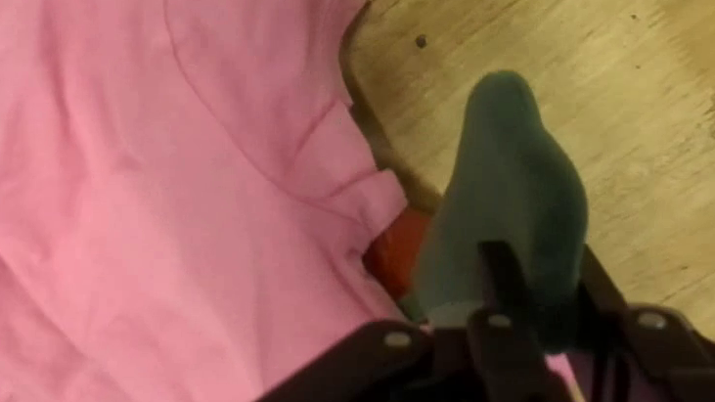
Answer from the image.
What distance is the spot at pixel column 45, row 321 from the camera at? 12.3 inches from the camera.
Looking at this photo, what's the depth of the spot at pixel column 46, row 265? Around 11.8 inches.
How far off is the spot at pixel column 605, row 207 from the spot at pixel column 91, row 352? About 8.9 inches apart.
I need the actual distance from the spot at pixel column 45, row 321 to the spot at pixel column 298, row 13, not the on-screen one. It comes to 6.7 inches.
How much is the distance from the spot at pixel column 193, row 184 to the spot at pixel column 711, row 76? I'd say 8.3 inches.
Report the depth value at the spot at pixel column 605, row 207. I'd say 12.0 inches.
